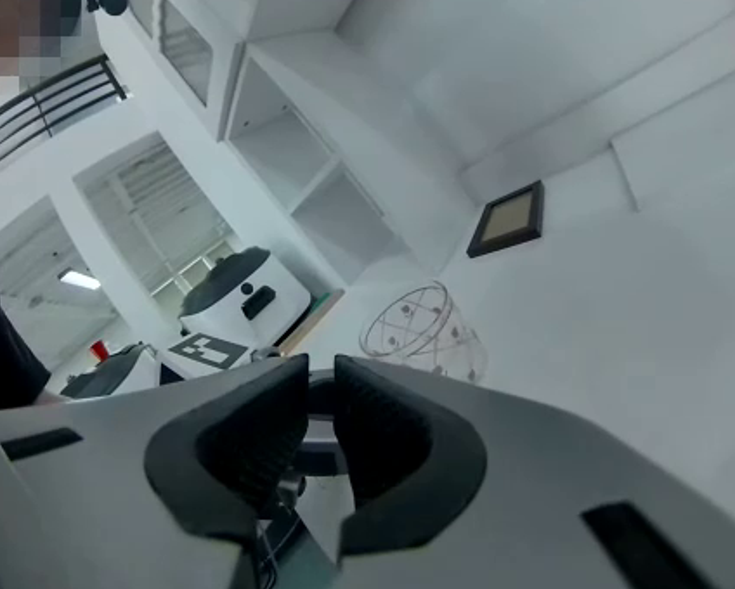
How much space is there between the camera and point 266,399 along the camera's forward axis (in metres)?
0.087

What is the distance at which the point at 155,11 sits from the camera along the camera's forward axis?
0.800ft

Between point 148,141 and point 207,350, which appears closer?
point 207,350

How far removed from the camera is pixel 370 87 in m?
0.402

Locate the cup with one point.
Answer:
(425, 331)

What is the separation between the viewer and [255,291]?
1.065 m

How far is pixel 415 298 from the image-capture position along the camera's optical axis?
0.916 ft

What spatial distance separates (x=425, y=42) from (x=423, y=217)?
334 mm

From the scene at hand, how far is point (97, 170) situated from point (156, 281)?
2.712 metres

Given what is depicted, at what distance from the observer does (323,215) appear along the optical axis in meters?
0.628

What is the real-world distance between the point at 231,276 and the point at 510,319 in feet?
3.426

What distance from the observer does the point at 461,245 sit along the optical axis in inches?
18.27

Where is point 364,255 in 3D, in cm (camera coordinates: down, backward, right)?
(-10.2, -69.0, -0.6)

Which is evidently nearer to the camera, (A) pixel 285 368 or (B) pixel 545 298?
(A) pixel 285 368

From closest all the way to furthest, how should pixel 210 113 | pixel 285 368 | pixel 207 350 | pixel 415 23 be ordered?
pixel 285 368, pixel 207 350, pixel 415 23, pixel 210 113

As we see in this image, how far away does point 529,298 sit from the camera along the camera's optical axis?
0.274 metres

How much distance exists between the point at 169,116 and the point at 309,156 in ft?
4.764

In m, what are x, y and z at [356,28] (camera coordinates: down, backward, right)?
(-0.538, -0.368, 0.000)
